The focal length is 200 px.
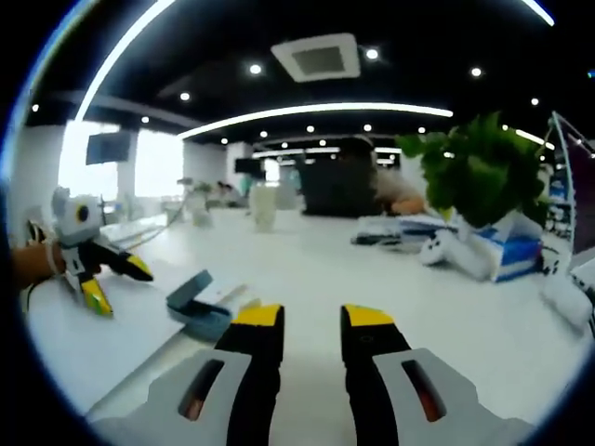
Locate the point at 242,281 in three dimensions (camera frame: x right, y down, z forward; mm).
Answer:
(-89, 86, 242)

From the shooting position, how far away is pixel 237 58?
7.073 feet

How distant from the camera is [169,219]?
2.180 ft

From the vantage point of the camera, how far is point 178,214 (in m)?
0.654

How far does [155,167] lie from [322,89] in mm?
4473

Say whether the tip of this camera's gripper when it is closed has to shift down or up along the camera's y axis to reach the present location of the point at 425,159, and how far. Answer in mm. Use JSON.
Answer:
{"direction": "up", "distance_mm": 165}

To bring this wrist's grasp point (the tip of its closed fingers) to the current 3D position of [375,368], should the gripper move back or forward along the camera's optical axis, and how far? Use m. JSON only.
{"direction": "back", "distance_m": 0.077}

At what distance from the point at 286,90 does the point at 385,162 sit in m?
3.545

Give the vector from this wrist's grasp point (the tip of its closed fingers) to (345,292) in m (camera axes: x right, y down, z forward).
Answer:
(0.031, 0.034, 0.090)

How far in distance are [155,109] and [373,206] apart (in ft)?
16.851

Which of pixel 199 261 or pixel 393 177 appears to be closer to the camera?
pixel 199 261

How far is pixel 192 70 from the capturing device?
218.9 cm

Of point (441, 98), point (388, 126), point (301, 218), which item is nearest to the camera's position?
point (301, 218)

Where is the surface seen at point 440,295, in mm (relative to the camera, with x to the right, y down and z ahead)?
(153, 93, 181)

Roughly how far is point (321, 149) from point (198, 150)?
3813mm

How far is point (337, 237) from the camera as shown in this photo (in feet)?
1.597

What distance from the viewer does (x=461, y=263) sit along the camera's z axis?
8.78 inches

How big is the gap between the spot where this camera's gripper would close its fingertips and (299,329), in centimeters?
5.3

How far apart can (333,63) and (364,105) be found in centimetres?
193.3

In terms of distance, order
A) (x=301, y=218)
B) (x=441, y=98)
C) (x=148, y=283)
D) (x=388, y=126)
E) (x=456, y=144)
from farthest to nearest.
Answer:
1. (x=388, y=126)
2. (x=441, y=98)
3. (x=301, y=218)
4. (x=456, y=144)
5. (x=148, y=283)

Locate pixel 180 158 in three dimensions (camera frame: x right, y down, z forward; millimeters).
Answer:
(-3771, -1709, 4741)

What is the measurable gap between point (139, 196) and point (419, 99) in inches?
266.69

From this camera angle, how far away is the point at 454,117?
140.60 inches

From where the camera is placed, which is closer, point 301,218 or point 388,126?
point 301,218

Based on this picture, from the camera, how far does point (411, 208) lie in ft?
3.043

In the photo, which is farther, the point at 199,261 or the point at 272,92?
the point at 272,92

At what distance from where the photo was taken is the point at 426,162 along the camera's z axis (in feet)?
1.033
